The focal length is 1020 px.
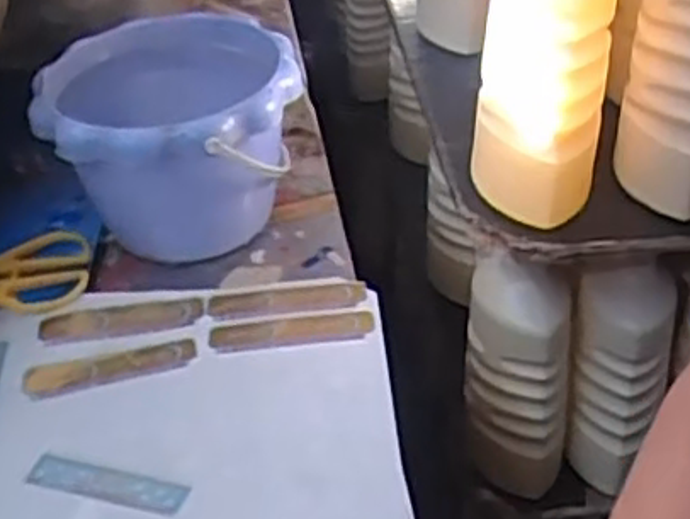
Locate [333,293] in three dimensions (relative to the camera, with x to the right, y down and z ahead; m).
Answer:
(-0.006, 0.020, 0.613)

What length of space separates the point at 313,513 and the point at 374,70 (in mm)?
889

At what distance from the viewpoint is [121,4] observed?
0.776 m

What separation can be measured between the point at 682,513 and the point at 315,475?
0.231 meters

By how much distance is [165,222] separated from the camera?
645 mm

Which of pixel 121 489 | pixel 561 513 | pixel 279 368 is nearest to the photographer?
pixel 121 489

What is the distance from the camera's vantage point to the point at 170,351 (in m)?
0.588

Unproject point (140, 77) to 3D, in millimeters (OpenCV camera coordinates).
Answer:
(-130, -116, 652)

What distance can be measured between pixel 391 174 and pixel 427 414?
0.394 meters

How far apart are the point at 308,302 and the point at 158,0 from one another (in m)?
0.345

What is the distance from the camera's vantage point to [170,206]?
24.85 inches

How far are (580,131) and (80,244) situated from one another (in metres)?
0.308

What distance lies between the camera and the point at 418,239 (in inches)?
50.94

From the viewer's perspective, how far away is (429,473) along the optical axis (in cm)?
147.1

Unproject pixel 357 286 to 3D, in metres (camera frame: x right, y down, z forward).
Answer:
(0.008, 0.016, 0.610)

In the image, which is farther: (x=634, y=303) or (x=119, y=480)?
(x=634, y=303)

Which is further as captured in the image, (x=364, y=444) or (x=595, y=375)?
(x=595, y=375)

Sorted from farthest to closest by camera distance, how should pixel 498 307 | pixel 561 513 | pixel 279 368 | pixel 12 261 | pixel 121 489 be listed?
pixel 561 513 → pixel 498 307 → pixel 12 261 → pixel 279 368 → pixel 121 489

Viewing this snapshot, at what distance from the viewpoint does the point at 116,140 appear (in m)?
0.553

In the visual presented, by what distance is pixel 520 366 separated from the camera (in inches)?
28.02

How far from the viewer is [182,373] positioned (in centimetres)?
57.5
